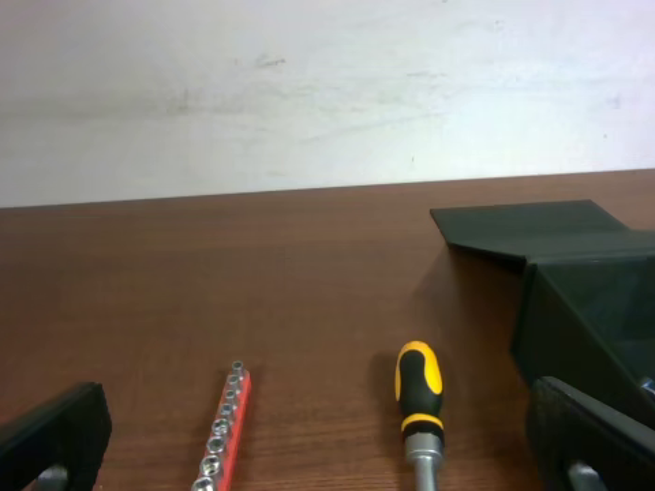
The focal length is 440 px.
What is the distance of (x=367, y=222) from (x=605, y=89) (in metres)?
0.365

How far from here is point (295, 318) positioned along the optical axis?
0.383m

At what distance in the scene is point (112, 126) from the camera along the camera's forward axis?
1.835 ft

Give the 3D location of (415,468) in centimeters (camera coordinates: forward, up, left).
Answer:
(24.6, -12.4, -4.9)

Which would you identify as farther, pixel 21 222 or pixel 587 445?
pixel 21 222

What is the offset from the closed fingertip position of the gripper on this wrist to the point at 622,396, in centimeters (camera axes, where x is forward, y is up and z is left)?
(12.3, -4.0, -14.8)

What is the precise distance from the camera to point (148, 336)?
1.211ft

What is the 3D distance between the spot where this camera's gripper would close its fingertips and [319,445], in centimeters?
20.2

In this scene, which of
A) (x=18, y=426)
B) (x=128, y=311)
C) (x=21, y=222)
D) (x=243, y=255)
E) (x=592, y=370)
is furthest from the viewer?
(x=21, y=222)

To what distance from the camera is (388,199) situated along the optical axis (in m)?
0.584

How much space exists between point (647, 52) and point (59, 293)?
2.416ft

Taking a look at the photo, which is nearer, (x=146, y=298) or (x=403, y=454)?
(x=403, y=454)

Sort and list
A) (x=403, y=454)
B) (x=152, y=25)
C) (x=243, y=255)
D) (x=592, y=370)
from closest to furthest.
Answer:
(x=592, y=370)
(x=403, y=454)
(x=243, y=255)
(x=152, y=25)

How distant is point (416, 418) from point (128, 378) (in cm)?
21.3

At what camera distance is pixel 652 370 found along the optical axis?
315 millimetres

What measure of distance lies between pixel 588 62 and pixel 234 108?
45.2 cm

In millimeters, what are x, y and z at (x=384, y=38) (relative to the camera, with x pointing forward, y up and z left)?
(532, 248, -68)

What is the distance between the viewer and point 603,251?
303 mm

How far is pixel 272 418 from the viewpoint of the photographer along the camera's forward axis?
0.295 m

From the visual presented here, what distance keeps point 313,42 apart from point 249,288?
0.308 m

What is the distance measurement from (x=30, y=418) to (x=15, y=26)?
59.7 cm

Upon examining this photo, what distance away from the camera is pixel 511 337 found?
1.174ft

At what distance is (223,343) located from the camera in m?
0.360

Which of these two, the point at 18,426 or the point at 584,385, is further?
the point at 584,385

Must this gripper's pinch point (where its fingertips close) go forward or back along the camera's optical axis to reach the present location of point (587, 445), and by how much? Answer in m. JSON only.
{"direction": "back", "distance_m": 0.020}

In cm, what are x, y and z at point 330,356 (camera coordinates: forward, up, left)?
(34.3, -8.6, -0.2)

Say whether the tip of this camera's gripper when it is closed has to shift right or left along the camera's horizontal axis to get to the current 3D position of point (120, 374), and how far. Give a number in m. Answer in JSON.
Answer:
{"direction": "left", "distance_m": 0.154}
